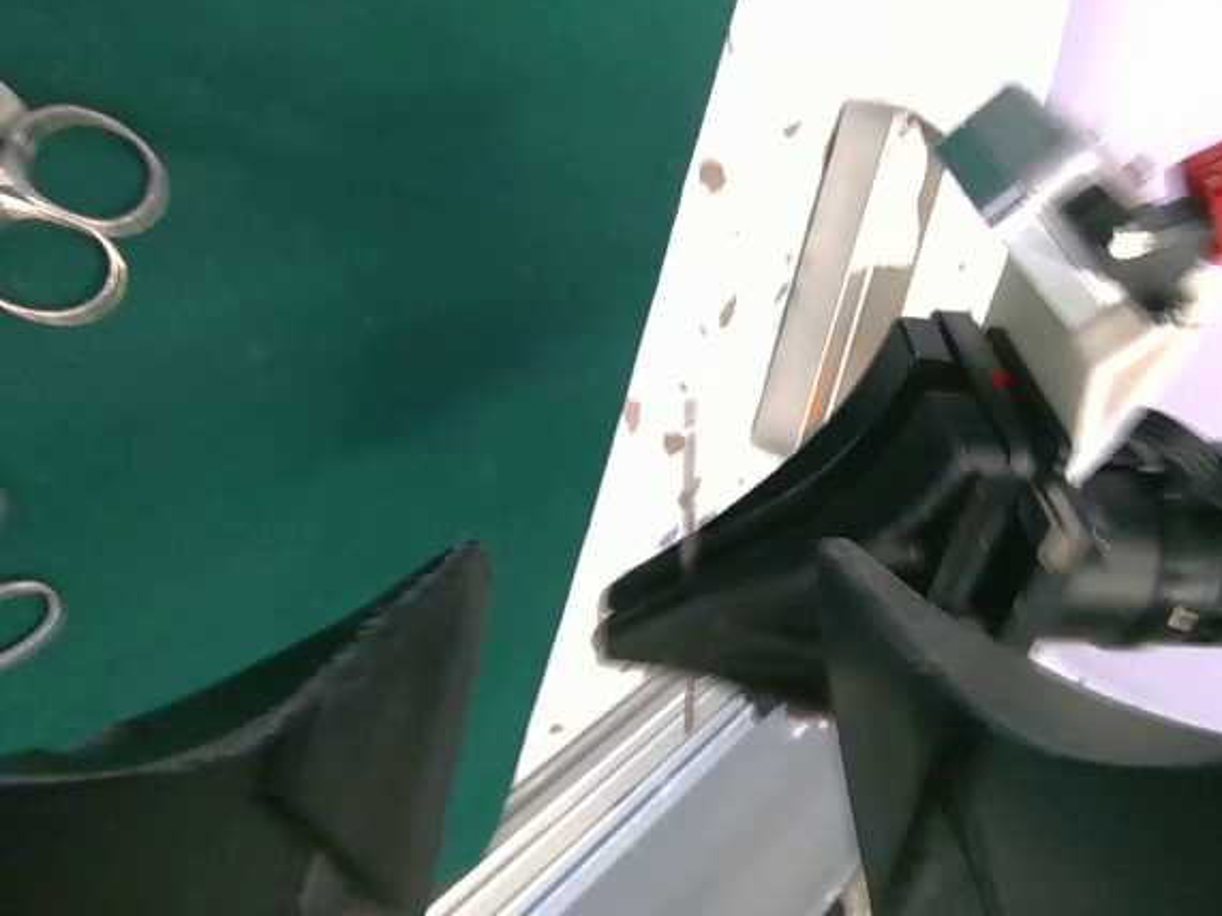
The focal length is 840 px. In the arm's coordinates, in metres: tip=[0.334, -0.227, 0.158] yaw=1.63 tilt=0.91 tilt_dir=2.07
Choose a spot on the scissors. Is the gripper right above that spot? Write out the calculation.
Scissors: at (16, 165)
Spot straight below the gripper: (264, 332)
Gap right in the picture ≈ -0.041 m
Gap up in the picture ≈ 0.053 m
Picture right, in the arm's axes = (cos(yaw), sin(yaw)) = (cos(1.63), sin(1.63)) = (-0.059, 0.998)
Picture up, in the arm's axes = (-sin(yaw), cos(yaw)) = (-0.998, -0.059)
Move = gap right × picture right + gap up × picture up = -0.041 × (-0.059, 0.998) + 0.053 × (-0.998, -0.059) = (-0.050, -0.044) m
New position = tip + move = (0.334, -0.227) + (-0.050, -0.044) = (0.284, -0.271) m
Length of the move = √((-0.050)² + (-0.044)²) = 0.067 m
Lined up (within 0.02 m)? 0.067 ≥ 0.02, so no
